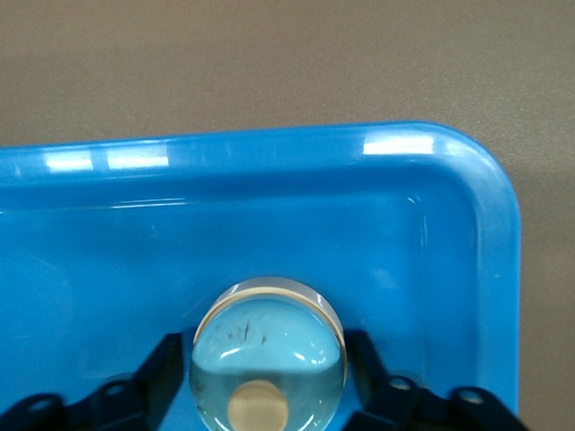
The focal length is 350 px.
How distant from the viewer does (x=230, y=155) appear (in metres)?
0.12

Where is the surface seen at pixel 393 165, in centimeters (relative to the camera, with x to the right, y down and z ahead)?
(3.4, -1.7, 11.5)

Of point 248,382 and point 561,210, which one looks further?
point 561,210

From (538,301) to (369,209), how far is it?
8.2cm

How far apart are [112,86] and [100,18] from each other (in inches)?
1.12

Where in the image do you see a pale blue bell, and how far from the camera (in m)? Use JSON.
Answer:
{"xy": [268, 359], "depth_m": 0.116}

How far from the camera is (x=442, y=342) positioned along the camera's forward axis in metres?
0.14

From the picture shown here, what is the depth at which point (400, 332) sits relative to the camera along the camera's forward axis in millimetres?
148

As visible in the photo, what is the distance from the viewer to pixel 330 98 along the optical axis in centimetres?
14.3

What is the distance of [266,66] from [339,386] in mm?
129

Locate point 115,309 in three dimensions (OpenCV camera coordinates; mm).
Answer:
(-79, 42, 156)

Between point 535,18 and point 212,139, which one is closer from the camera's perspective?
point 212,139

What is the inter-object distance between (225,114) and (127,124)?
0.04 meters

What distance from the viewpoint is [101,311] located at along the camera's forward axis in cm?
15.7

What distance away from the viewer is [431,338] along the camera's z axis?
0.466 feet

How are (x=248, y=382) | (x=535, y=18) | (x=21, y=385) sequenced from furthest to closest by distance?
(x=21, y=385)
(x=535, y=18)
(x=248, y=382)

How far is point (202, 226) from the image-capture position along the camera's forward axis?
0.492ft

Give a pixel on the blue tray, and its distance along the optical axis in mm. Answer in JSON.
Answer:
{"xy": [449, 224], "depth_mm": 126}

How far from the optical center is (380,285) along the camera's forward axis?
0.15 meters
